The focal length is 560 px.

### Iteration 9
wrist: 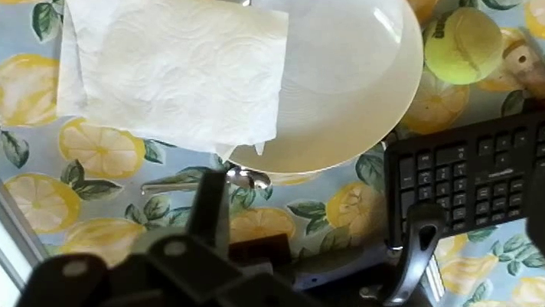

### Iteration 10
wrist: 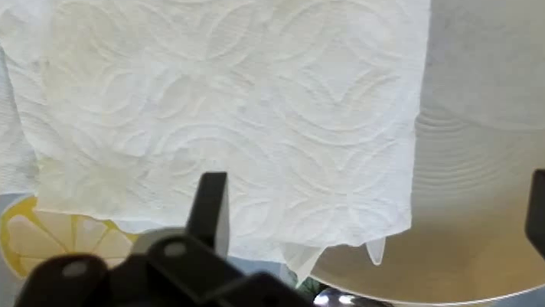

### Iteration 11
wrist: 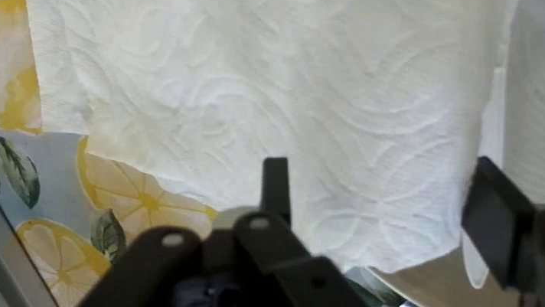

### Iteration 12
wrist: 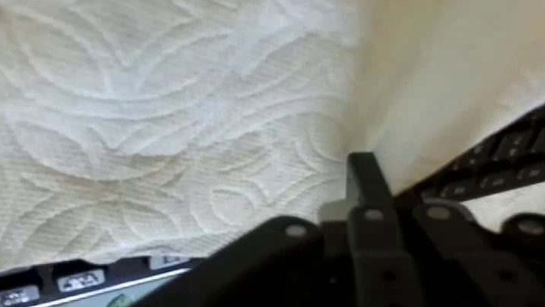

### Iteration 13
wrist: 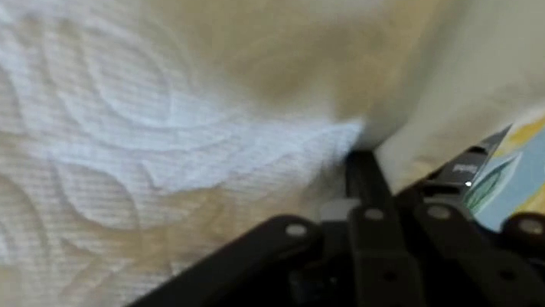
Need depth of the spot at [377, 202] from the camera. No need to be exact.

13 cm

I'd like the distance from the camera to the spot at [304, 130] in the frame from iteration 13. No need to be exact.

16 cm

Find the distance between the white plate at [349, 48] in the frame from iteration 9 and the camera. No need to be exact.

50 cm

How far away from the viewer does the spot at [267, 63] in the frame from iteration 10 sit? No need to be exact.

20 cm

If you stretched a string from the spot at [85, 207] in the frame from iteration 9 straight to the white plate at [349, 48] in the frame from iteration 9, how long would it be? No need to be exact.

32 cm

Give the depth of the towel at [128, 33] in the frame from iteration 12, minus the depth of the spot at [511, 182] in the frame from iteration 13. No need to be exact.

-17 cm

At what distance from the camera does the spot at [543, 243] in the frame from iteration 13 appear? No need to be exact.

11 cm

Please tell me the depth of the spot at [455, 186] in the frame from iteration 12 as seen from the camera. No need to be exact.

23 cm

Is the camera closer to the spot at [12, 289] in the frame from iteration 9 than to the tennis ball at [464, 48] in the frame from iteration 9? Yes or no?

no

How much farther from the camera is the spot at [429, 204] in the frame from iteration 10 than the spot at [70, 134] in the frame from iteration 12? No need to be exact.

13 cm

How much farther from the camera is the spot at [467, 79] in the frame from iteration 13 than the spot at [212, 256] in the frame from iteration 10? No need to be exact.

4 cm

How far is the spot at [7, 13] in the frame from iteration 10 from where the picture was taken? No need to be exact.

23 cm

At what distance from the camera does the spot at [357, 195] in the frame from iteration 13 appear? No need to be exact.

15 cm

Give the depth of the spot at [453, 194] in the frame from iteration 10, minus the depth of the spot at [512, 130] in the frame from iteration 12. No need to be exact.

5 cm

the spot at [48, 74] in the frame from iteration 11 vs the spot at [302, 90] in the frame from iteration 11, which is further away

the spot at [48, 74] in the frame from iteration 11

